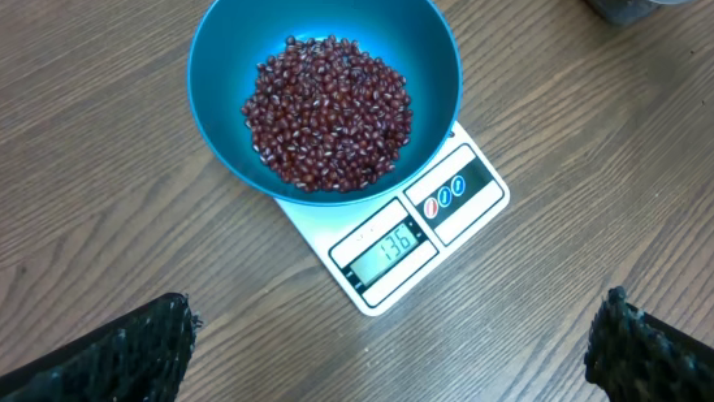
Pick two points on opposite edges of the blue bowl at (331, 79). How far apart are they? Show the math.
Actual span ≈ 16.7 cm
Edges: (187, 79), (461, 79)
Span in pixels = 461 - 187 = 274 px
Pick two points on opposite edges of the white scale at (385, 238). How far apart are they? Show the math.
Actual span ≈ 15.1 cm
Edges: (322, 262), (476, 147)
Span in pixels = sqrt((476 - 322)^2 + (262 - 147)^2) = 192 px
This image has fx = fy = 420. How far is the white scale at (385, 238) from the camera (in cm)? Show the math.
Depth = focal length * actual span / span in pixels = 420 * 15.1 / 192 = 33.0 cm
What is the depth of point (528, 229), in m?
0.36
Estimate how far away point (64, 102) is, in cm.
33.6
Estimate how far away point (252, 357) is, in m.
0.31
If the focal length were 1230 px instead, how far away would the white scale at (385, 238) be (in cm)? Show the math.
Depth = focal length * actual span / span in pixels = 1230 * 15.1 / 192 = 96.7 cm
